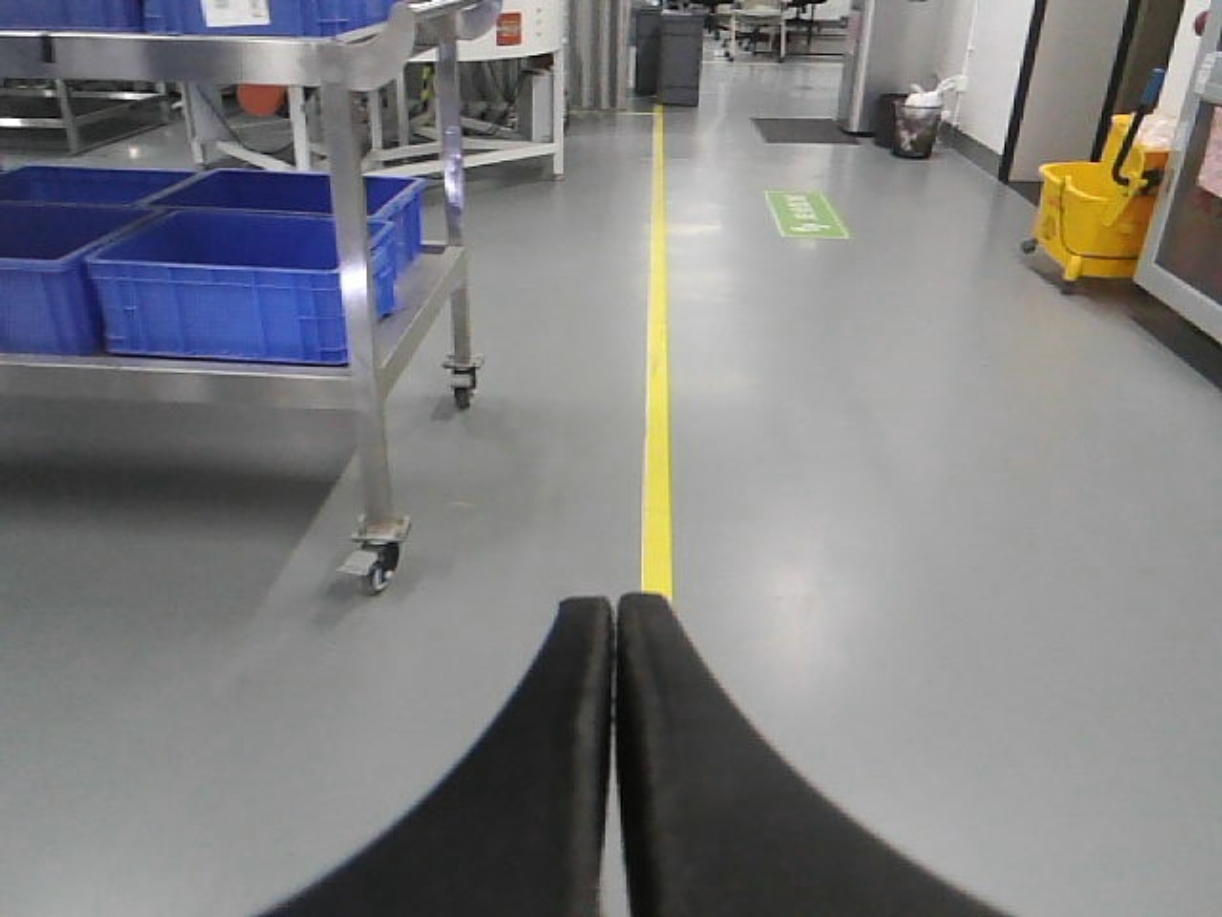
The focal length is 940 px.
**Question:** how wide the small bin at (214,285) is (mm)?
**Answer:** Somewhere near 401 mm.

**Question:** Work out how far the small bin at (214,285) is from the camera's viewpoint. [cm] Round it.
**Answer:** Around 153 cm.

